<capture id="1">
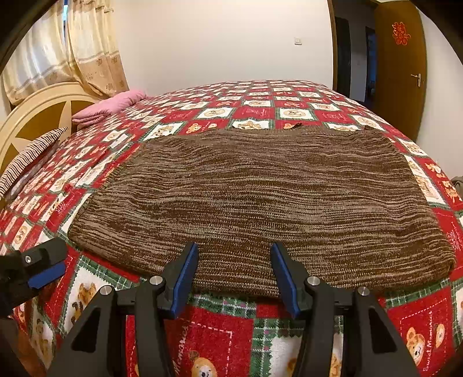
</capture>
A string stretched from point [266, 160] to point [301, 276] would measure 12.1 centimetres.
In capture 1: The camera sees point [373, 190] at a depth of 13.2 centimetres.
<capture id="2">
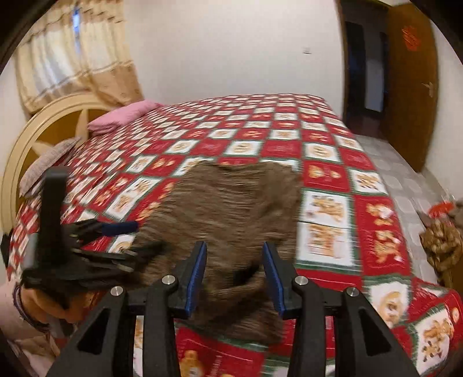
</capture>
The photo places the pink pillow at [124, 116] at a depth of 110.7 centimetres.
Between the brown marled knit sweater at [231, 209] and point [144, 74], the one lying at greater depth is point [144, 74].
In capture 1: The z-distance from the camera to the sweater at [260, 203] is 13.7 centimetres.
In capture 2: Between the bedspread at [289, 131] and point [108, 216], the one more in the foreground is point [108, 216].
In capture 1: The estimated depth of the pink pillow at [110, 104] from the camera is 90.7 centimetres.
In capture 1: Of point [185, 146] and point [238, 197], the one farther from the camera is point [185, 146].
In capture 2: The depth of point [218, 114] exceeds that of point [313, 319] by 67.4 centimetres.
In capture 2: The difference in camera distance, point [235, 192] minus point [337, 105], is -135.8 centimetres.
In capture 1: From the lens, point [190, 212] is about 14.3 centimetres away.
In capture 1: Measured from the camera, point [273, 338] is 7.7 centimetres away.
